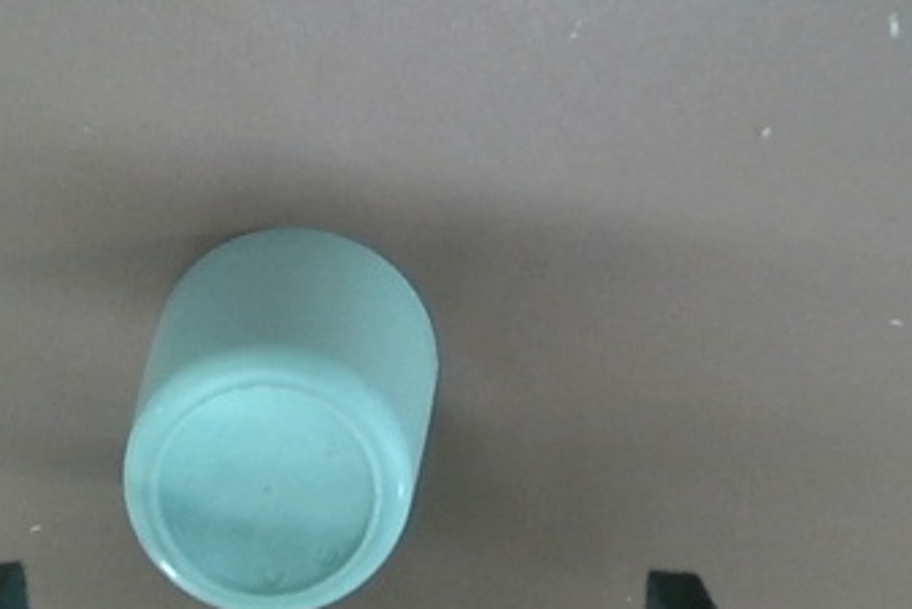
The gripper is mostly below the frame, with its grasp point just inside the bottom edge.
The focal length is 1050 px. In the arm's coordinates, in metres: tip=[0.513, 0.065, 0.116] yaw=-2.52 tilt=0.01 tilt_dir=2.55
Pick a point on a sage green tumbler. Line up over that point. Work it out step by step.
Sage green tumbler: pixel (290, 372)
Spot straight below the gripper: (356, 501)
Gap right in the picture: about -0.011 m
Gap up in the picture: about 0.026 m
Picture right, in the arm's axes = (cos(yaw), sin(yaw)) = (cos(-2.52), sin(-2.52)) = (-0.813, -0.582)
Picture up, in the arm's axes = (-sin(yaw), cos(yaw)) = (0.582, -0.813)
Move = gap right * picture right + gap up * picture up = -0.011 * (-0.813, -0.582) + 0.026 * (0.582, -0.813) = (0.024, -0.015) m
Target = tip + move = (0.513, 0.065) + (0.024, -0.015) = (0.537, 0.050) m
Distance to move = sqrt(0.024^2 + (-0.015)^2) = 0.028 m
Lined up before moving (within 0.02 m)? 0.028 >= 0.02, so no
